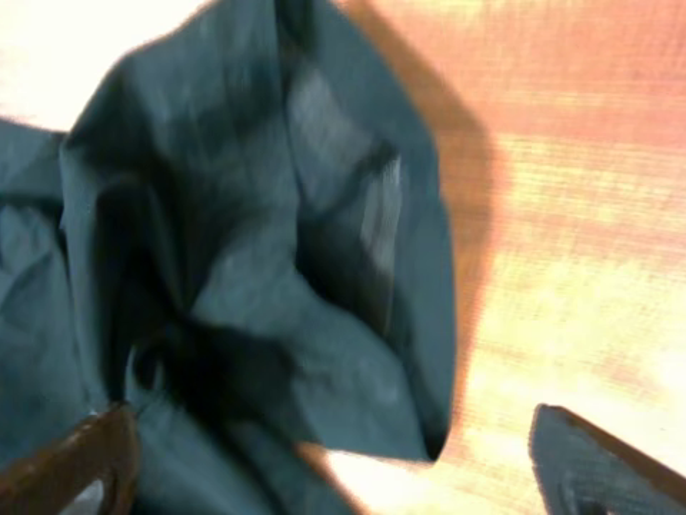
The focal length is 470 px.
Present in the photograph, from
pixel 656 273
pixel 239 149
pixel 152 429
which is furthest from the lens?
pixel 239 149

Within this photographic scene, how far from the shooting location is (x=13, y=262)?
0.259m

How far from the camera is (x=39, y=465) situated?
65 millimetres

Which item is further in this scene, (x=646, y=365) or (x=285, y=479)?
(x=285, y=479)

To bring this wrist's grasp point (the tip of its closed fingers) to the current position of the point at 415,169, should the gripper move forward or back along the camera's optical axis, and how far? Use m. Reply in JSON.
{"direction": "forward", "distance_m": 0.106}

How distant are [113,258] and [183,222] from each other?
43 mm

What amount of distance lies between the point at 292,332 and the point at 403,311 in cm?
5.5

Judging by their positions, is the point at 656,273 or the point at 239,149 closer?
the point at 656,273

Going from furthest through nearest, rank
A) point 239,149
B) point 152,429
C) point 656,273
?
point 239,149, point 152,429, point 656,273

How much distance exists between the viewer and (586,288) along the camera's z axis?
200 mm

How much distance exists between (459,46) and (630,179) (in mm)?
96

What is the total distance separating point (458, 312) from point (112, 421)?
0.168 metres

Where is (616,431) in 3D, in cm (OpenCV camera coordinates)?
(11.8, 7.5, 19.8)

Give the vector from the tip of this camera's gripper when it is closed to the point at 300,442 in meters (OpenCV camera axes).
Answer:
(-0.023, 0.067, 0.159)

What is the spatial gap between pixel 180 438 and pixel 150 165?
13.2cm

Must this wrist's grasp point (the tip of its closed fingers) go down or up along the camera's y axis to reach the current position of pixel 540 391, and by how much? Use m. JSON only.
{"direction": "down", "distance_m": 0.026}

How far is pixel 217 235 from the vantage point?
235mm

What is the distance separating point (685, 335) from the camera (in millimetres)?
187

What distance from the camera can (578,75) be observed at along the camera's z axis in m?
0.196

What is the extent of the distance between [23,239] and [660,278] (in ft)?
1.044

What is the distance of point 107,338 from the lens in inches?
7.90

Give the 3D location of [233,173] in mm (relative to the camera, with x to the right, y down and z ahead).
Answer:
(-56, -43, 239)

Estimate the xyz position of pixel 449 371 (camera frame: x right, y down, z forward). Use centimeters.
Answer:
(5.0, 5.3, 21.6)

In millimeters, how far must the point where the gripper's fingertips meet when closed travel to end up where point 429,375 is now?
133

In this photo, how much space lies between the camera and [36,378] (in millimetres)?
284

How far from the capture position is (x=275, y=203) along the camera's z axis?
23.5 cm
